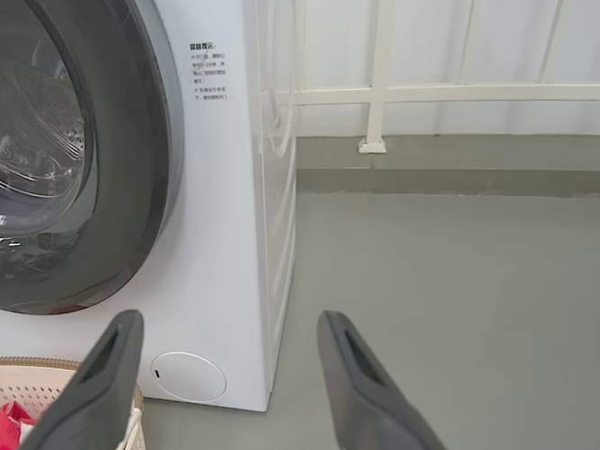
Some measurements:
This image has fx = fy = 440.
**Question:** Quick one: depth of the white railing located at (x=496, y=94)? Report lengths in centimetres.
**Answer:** 114 centimetres.

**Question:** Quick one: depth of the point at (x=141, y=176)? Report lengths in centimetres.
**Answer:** 36 centimetres.

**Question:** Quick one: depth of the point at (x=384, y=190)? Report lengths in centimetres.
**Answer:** 114 centimetres.

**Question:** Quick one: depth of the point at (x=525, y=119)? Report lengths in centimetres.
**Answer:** 123 centimetres.

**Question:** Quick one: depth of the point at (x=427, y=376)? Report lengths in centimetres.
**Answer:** 64 centimetres.

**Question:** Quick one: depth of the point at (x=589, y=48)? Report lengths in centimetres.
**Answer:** 110 centimetres.

